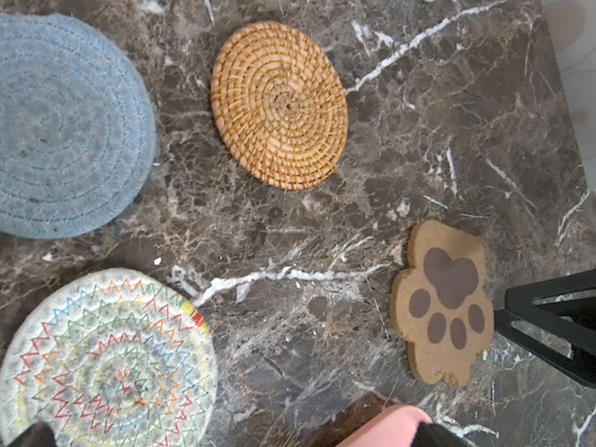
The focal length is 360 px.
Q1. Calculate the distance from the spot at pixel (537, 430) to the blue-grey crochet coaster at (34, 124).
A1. 475mm

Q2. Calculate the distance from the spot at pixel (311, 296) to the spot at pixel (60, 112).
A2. 180mm

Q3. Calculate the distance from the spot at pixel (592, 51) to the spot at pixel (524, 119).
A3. 184mm

